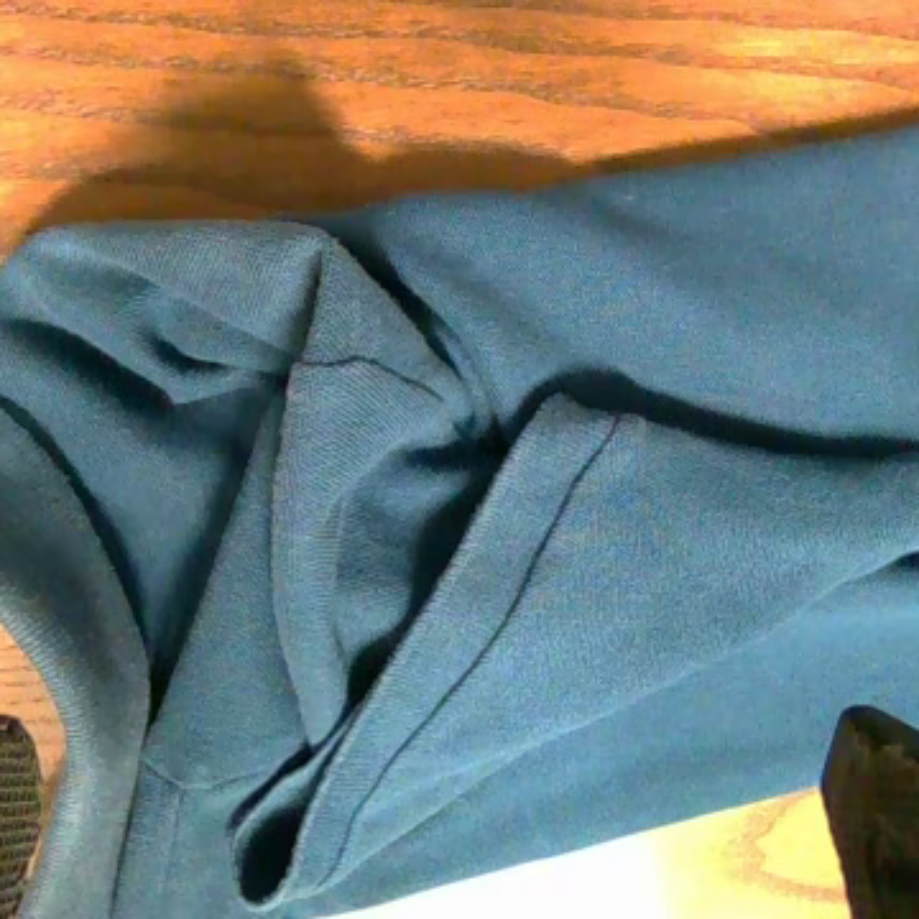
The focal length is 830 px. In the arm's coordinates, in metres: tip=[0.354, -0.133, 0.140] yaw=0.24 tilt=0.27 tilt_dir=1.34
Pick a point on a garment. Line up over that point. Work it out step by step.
Garment: at (455, 501)
Going straight down, the gripper lands at: (350, 485)
Offset right in the image ≈ 0.030 m
Offset up in the image ≈ -0.007 m
Image right, in the arm's axes = (cos(yaw), sin(yaw)) = (cos(0.24), sin(0.24)) = (0.971, 0.238)
Image up, in the arm's axes = (-sin(yaw), cos(yaw)) = (-0.238, 0.971)
Move = offset right · image right + offset up · image up = 0.030 · (0.971, 0.238) + (-0.007) · (-0.238, 0.971) = (0.031, 0.000) m
New position = tip + move = (0.354, -0.133) + (0.031, 0.000) = (0.385, -0.133) m
Length of the move = √(0.031² + 0.000²) = 0.031 m
Lined up before moving (within 0.02 m)? 0.031 ≥ 0.02, so no
